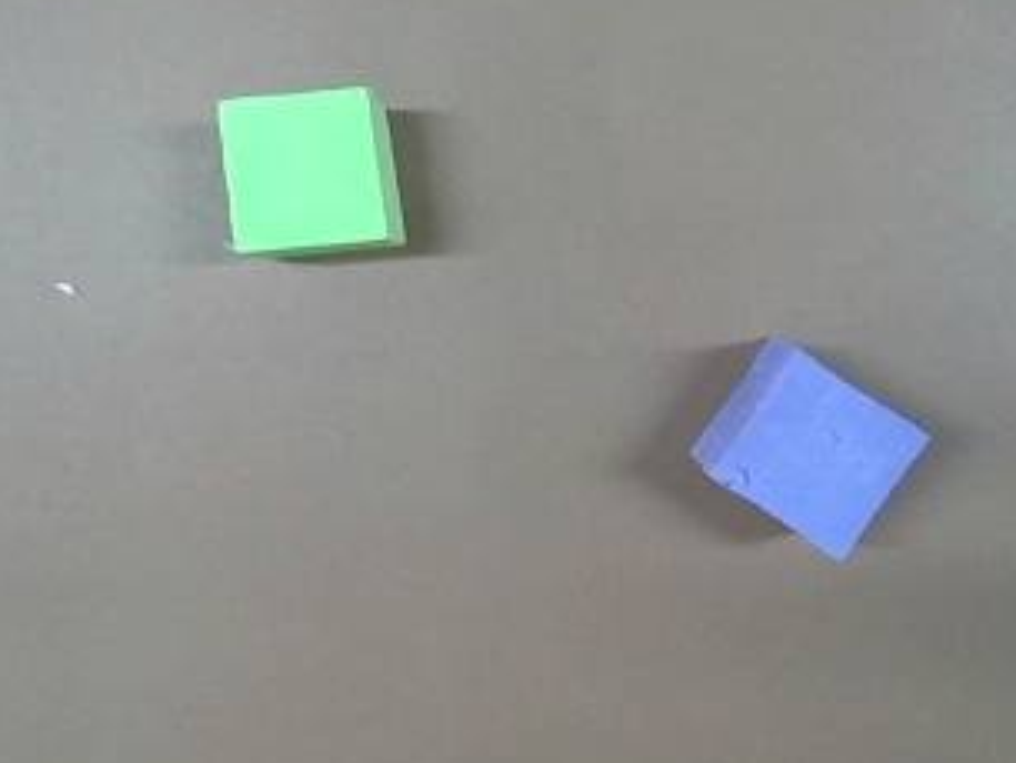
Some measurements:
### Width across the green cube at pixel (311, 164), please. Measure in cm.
Looks like 6.3 cm.

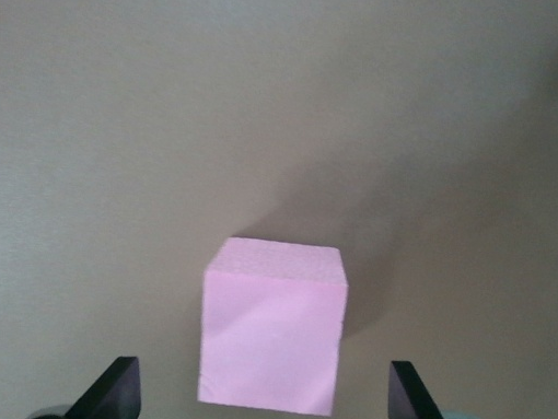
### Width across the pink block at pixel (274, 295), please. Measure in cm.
Looks like 5.8 cm.

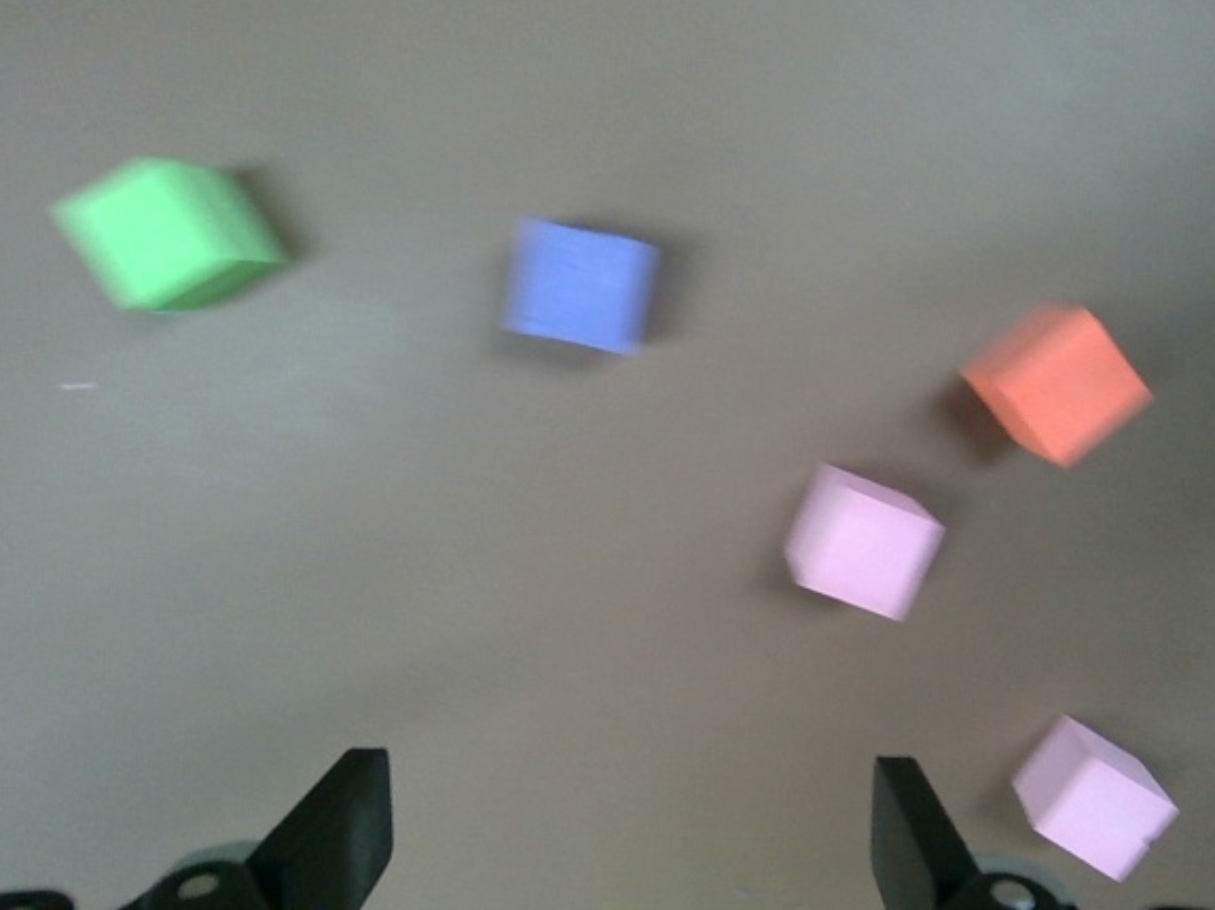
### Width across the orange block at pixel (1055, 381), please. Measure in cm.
Looks like 7.3 cm.

